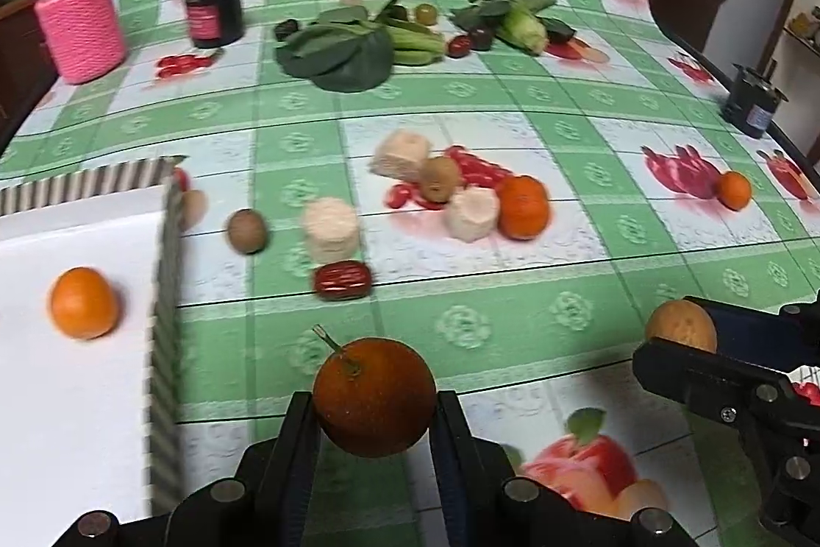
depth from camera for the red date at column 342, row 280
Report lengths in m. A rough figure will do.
about 0.20m
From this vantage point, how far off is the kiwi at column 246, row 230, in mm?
about 213mm
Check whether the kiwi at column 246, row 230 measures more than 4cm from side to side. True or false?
false
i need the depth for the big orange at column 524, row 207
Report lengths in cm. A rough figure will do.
about 21cm
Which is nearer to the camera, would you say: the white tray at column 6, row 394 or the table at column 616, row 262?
the white tray
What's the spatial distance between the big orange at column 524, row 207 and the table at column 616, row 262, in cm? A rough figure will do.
about 7cm
